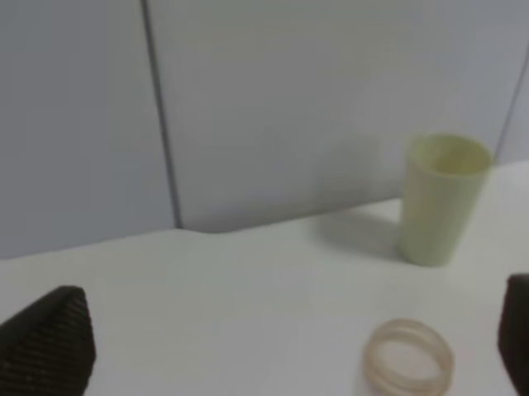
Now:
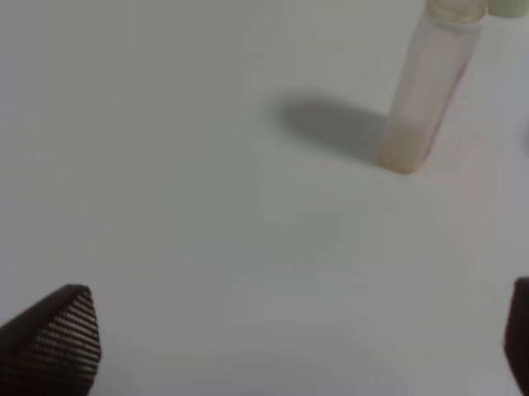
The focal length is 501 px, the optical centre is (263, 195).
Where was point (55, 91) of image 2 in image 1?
out of view
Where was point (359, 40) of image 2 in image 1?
[242, 306]
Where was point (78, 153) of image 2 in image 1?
out of view
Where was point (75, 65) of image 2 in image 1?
out of view
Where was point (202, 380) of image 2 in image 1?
out of view
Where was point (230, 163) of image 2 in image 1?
out of view
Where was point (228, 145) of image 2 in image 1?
out of view
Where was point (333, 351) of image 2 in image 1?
out of view
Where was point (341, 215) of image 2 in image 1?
out of view
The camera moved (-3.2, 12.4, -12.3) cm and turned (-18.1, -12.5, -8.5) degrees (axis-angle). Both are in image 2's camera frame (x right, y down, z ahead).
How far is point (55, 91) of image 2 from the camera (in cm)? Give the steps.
Same point in image 1: out of view, so can't triangulate
Depth ~ 46.0 cm
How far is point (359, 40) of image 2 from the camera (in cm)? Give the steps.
Same point in image 1: (242, 306)
Lens distortion: small
With the camera's turn undone = (242, 306) rotated by (18.1, 12.5, 8.5) degrees = (348, 150)
Parallax in y = 150 - 40 = 110 px
Pixels from centre = 150 - 195 = -45 px
Depth = (focal length * move down - pixels from centre * move ahead) / parallax = (501 * 12.4 - (-45) * (-12.3)) / 110 = (6212.4 - 553.5) / 110 = 5658.9 / 110 = 51.4 cm
